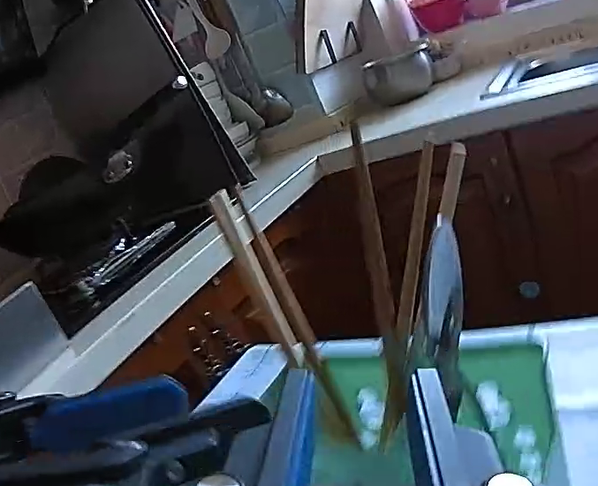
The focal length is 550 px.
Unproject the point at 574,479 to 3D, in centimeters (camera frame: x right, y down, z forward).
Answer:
(16.2, 14.3, 27.2)

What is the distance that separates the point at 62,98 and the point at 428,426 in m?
1.192

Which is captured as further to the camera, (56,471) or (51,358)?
(51,358)

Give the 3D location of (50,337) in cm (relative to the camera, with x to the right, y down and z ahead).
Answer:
(-28.8, 10.7, 57.2)

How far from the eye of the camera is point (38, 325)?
56.3 centimetres

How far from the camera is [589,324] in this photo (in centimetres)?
39.0

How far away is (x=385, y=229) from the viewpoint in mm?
962

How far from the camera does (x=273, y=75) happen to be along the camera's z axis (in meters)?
1.120

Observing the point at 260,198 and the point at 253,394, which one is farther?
the point at 260,198

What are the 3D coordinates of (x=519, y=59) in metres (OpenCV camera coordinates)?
(0.498, -0.424, 1.119)

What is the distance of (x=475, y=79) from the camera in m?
1.071

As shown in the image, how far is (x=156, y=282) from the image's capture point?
26.15 inches

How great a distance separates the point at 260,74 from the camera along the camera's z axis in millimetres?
1130

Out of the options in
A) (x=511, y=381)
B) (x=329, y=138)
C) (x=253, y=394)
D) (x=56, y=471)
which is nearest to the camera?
(x=56, y=471)

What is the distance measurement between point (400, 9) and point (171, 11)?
1.865ft

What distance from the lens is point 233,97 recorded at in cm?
115.6

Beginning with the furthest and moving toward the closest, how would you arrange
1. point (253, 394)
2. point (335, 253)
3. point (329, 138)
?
point (329, 138) > point (335, 253) > point (253, 394)

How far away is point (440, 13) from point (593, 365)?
1.127 metres

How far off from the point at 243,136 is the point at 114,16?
36.8 centimetres

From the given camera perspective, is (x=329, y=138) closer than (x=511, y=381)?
No

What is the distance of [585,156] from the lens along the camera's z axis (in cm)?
73.8

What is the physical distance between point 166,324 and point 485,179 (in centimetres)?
53.8

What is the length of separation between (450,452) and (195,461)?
5.5cm
